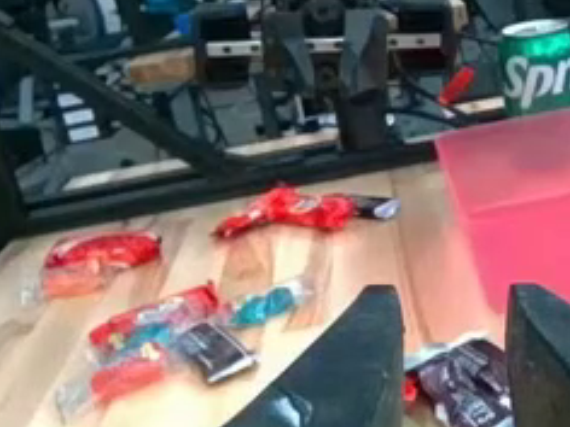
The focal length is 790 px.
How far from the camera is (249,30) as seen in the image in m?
0.573

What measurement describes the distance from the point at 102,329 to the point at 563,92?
0.390 metres

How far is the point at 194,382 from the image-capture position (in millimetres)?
477

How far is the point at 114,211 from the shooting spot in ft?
2.601

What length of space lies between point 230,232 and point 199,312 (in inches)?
5.70

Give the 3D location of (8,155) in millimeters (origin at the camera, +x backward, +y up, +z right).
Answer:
(-794, 56, -260)

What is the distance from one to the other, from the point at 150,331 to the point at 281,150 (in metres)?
0.324

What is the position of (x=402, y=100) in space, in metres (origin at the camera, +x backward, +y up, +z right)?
(-0.794, 0.116, 0.121)

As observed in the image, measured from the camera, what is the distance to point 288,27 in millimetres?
545

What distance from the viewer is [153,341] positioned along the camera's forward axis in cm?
51.4

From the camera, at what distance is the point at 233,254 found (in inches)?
25.31

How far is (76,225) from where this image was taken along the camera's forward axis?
80.3 centimetres

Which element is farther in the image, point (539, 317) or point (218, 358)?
point (218, 358)

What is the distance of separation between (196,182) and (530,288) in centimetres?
69.5

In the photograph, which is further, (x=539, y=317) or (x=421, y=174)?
(x=421, y=174)

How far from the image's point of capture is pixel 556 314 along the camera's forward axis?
3.59 inches

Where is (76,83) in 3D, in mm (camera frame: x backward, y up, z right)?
(-742, 119, -185)

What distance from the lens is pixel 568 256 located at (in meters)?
0.435

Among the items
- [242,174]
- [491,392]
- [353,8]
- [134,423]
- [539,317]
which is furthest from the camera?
[242,174]

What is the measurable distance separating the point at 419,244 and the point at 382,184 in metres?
0.146

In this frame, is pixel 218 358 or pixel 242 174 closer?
pixel 218 358

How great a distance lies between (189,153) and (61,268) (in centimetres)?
17.2

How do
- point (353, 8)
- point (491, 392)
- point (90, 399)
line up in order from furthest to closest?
1. point (353, 8)
2. point (90, 399)
3. point (491, 392)
